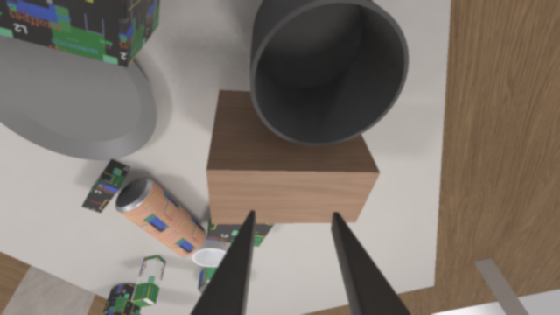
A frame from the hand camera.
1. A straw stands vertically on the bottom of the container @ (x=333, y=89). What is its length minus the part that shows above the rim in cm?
9 centimeters.
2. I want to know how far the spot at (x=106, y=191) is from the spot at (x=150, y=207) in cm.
5 centimeters.
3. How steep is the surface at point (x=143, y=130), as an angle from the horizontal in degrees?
31 deg.
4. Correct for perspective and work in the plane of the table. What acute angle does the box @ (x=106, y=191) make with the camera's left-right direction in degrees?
47 deg.
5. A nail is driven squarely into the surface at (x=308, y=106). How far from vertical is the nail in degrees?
88 deg.
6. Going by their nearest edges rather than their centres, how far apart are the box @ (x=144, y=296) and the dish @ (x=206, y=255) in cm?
7 centimeters.
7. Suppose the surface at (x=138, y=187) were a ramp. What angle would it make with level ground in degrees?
90 deg.
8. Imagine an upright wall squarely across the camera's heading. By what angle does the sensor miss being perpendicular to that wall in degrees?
43 deg.
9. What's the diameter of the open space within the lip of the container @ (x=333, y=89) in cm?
10 centimeters.
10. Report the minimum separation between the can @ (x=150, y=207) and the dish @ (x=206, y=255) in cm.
3 centimeters.
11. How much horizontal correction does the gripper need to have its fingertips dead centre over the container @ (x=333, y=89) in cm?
6 centimeters.
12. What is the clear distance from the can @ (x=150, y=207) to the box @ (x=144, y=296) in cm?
9 centimeters.
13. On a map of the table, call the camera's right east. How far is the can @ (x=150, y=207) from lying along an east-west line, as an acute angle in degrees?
69 deg.
